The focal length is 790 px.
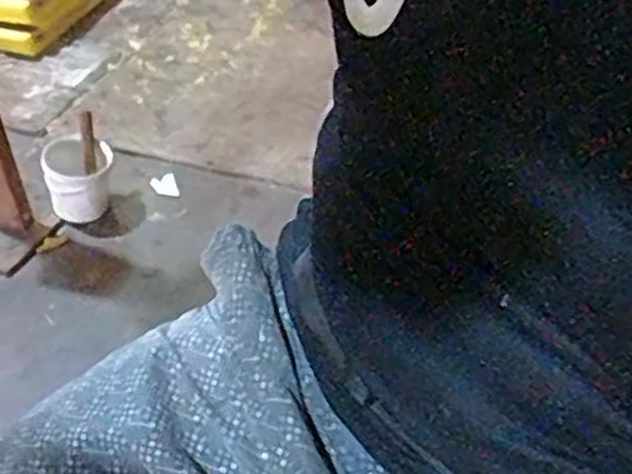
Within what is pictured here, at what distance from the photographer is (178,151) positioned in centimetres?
149.8

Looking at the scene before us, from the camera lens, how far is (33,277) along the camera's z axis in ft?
4.115

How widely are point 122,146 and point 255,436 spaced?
3.845ft

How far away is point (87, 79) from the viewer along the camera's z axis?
1699mm

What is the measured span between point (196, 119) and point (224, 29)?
0.352 metres

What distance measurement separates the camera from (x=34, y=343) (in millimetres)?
1163

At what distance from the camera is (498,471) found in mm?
321

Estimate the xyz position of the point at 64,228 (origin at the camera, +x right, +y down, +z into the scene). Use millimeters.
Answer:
(-432, -15, 1335)

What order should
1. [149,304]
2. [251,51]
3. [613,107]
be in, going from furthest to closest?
[251,51] > [149,304] > [613,107]

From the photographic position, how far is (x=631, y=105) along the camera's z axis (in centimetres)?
30.0

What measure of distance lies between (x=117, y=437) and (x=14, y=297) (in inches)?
34.97

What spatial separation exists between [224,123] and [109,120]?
0.228 metres

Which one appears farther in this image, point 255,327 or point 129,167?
point 129,167

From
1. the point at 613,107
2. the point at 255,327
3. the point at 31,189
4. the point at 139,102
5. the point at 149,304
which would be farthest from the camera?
the point at 139,102

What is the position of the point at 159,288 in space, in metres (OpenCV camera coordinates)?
(-0.251, 0.083, 1.256)

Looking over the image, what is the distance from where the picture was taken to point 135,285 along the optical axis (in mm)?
1253

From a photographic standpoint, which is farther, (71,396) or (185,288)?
(185,288)

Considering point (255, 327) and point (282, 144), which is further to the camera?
point (282, 144)

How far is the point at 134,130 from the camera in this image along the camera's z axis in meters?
1.532

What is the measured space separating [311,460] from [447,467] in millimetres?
62

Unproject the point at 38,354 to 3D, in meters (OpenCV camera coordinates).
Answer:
(-0.415, 0.176, 1.152)

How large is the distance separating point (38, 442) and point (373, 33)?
0.292m

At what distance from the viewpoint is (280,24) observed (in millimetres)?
1858
